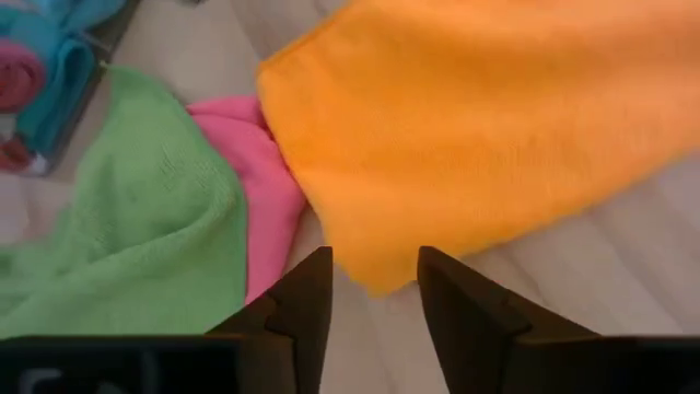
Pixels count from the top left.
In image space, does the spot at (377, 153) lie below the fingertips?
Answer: No.
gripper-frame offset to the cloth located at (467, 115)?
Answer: Right 1.8 in, up 1.4 in, forward 2.7 in.
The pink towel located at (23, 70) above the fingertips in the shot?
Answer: Yes.
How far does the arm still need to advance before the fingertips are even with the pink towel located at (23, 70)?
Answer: 6.7 in.
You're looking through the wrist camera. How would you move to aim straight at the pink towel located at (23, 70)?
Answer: Left 9.5 in, up 2.1 in.
